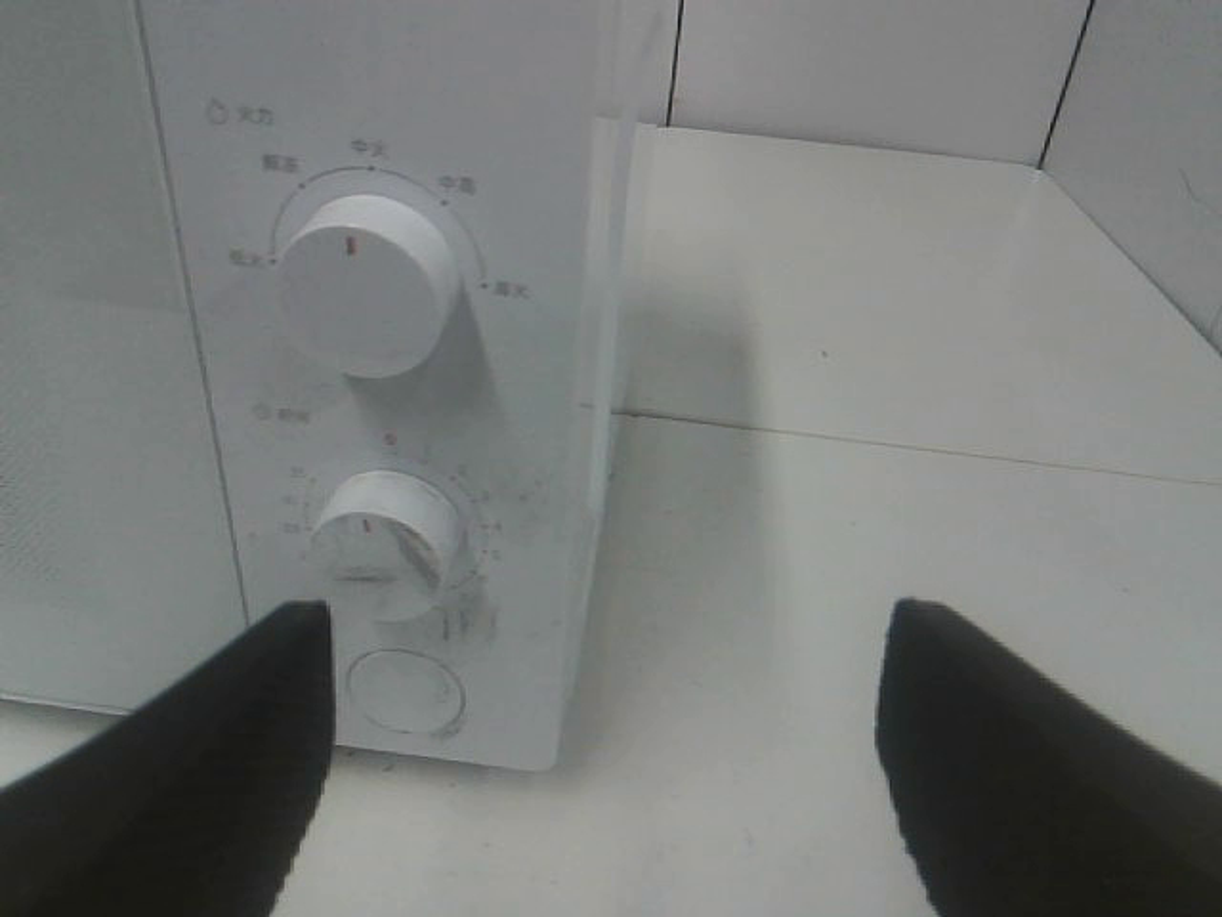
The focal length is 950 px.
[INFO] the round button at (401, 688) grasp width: 1.4 in.
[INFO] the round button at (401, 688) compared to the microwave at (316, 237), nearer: The microwave.
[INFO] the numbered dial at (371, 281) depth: 7.9 in.
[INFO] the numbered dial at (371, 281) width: 1.4 in.
